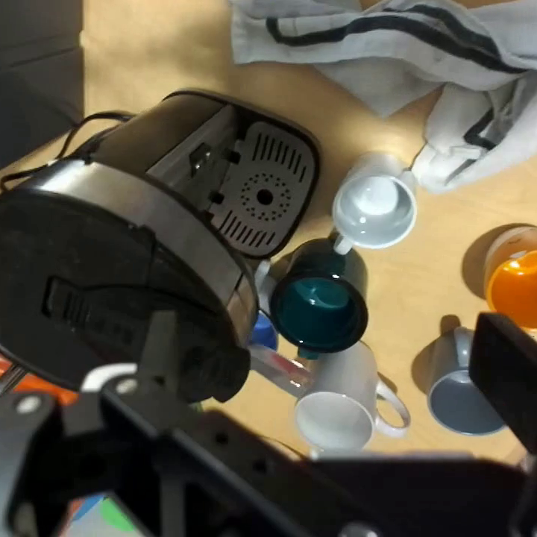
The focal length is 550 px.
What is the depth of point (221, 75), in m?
0.57
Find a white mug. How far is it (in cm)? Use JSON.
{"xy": [337, 388], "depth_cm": 59.3}
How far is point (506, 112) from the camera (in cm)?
49.8
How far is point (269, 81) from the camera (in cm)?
56.2
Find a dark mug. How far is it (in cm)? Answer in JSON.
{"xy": [317, 295], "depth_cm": 63.4}
